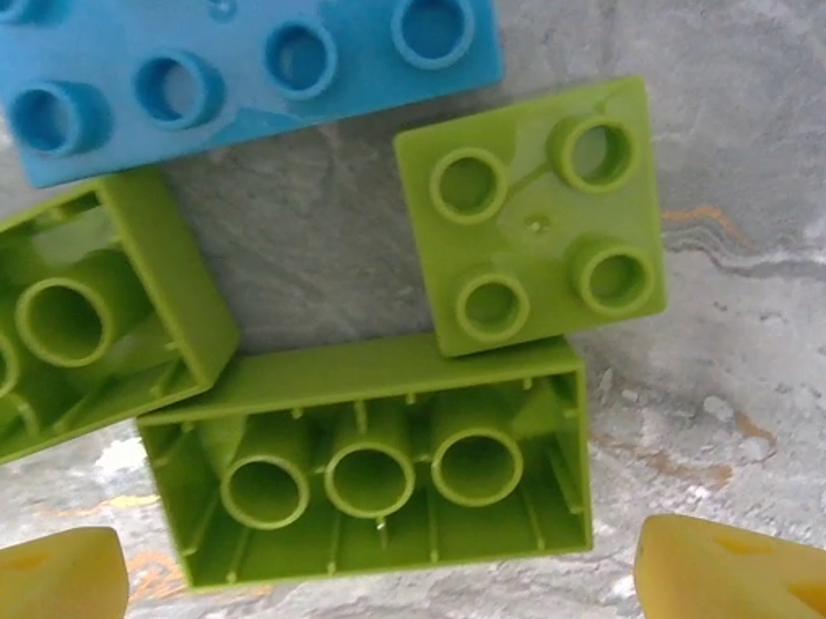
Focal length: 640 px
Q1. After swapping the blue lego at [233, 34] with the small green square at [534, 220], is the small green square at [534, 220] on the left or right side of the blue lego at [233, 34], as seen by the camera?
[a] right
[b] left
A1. b

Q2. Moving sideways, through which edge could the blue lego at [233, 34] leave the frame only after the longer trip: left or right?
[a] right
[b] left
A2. a

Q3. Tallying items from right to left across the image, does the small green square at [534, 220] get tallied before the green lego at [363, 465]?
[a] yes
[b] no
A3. a

